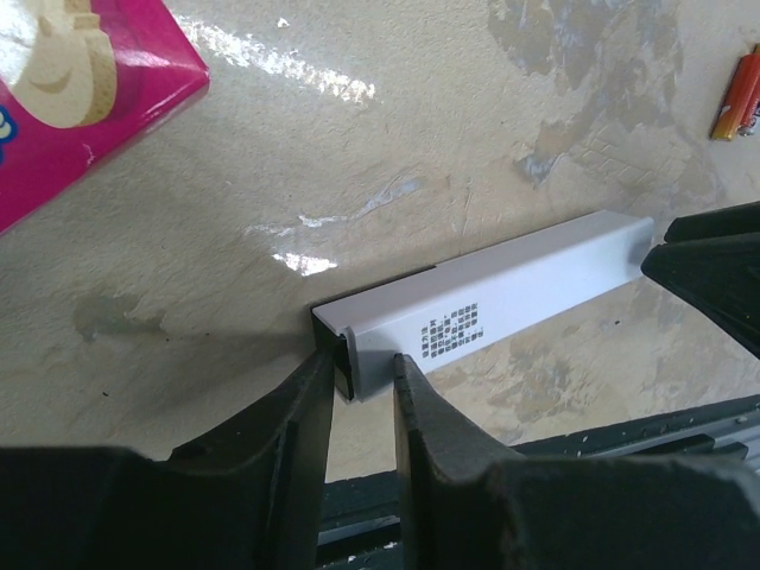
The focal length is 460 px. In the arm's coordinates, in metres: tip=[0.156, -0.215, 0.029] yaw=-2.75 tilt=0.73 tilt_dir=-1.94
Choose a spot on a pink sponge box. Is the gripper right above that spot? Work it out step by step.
Pink sponge box: at (96, 70)
Where the gripper would land: (362, 365)
Offset right in the picture ≈ -0.061 m
Offset up in the picture ≈ 0.080 m
Picture right, in the arm's axes = (cos(yaw), sin(yaw)) = (cos(-2.75), sin(-2.75)) = (-0.924, -0.382)
Picture up, in the arm's axes = (-sin(yaw), cos(yaw)) = (0.382, -0.924)
Move = offset right · picture right + offset up · picture up = -0.061 · (-0.924, -0.382) + 0.080 · (0.382, -0.924) = (0.087, -0.051) m
New position = tip + move = (0.156, -0.215) + (0.087, -0.051) = (0.243, -0.266) m
Distance to move = √(0.087² + (-0.051)²) = 0.101 m
Lined up (within 0.02 m)? 0.101 ≥ 0.02, so no
